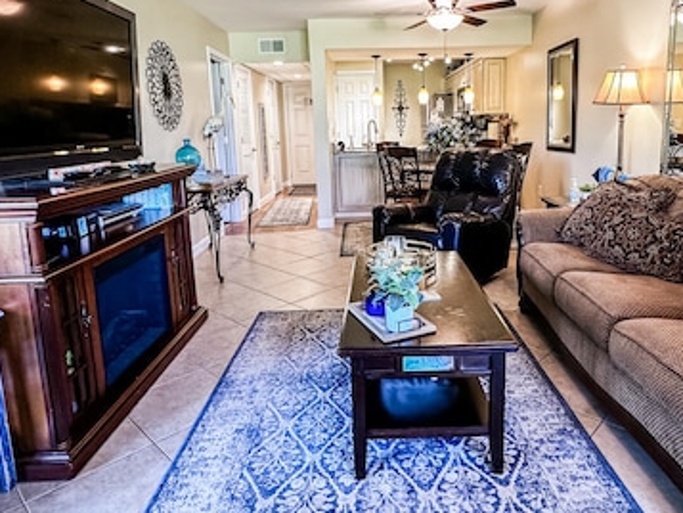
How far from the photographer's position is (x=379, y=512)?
68.4 inches

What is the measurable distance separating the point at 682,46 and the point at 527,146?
6.73ft

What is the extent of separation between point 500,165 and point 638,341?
250 cm

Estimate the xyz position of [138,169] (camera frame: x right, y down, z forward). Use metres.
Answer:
(-1.06, -0.47, 2.81)

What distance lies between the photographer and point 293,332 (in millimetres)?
3266

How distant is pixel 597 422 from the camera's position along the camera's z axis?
2.14m

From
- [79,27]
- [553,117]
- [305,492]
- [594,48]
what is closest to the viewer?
[305,492]

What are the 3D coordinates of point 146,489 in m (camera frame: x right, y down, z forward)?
(-0.69, 0.83, 1.97)

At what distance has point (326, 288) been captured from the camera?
13.5 feet

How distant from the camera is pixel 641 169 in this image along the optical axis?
11.8 feet

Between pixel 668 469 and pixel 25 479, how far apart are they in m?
2.29

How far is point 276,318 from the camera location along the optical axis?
11.5 feet

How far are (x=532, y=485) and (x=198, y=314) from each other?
2.33 meters

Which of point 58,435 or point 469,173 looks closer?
point 58,435

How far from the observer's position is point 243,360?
115 inches

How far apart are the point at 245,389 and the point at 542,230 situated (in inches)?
79.8

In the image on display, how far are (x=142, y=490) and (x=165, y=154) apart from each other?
3.39 m

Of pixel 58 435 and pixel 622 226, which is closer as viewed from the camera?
pixel 58 435

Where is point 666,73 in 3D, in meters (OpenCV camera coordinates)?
(2.17, -1.22, 3.16)

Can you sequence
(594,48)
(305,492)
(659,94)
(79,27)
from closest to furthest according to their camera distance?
(305,492) < (79,27) < (659,94) < (594,48)

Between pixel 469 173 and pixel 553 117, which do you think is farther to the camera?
pixel 553 117

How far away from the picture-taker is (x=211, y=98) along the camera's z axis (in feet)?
19.5

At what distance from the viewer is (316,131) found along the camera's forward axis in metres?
6.26
